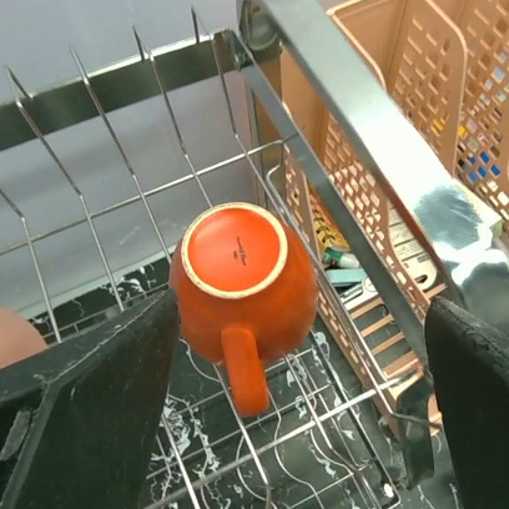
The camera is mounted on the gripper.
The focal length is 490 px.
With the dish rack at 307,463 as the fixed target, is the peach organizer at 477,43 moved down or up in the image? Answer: down
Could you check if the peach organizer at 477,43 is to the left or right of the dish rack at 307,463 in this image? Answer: right
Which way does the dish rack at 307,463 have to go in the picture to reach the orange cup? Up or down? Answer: up
